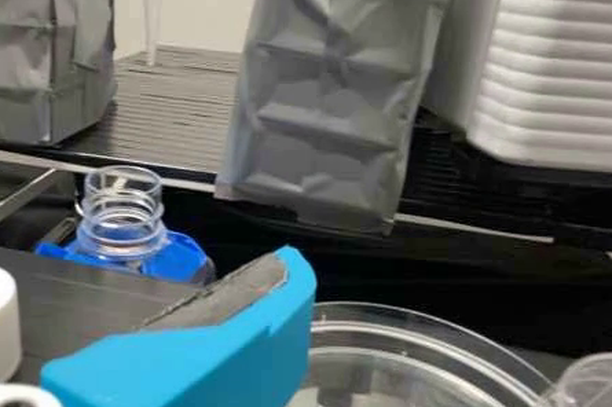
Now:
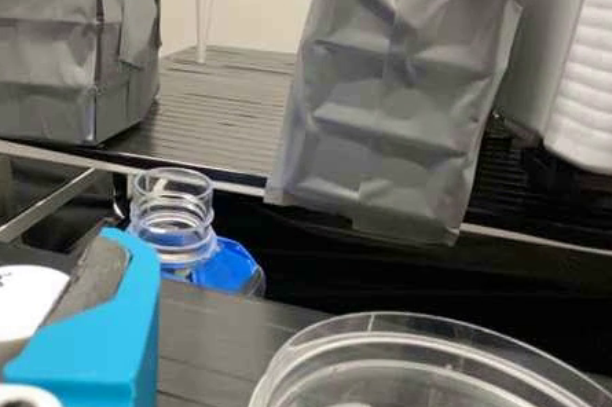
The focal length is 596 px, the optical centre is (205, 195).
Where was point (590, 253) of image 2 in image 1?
[514, 238]
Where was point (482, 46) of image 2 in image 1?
[408, 48]
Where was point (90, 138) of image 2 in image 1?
[46, 138]
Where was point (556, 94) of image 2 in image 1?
[476, 91]
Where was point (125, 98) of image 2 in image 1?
[81, 99]
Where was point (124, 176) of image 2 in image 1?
[83, 176]
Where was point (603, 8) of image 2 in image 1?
[514, 13]
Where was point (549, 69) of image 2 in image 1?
[470, 69]
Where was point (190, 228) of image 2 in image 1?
[140, 223]
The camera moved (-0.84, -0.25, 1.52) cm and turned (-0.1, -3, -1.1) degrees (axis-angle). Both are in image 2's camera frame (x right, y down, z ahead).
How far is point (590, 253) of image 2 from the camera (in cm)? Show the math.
In image 1: (514, 238)
Lens distortion: too large to triangulate
Depth by eye ~ 30.3 cm
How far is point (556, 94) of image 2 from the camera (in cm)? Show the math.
In image 1: (476, 91)
Lens distortion: too large to triangulate
Depth by eye ~ 26.7 cm
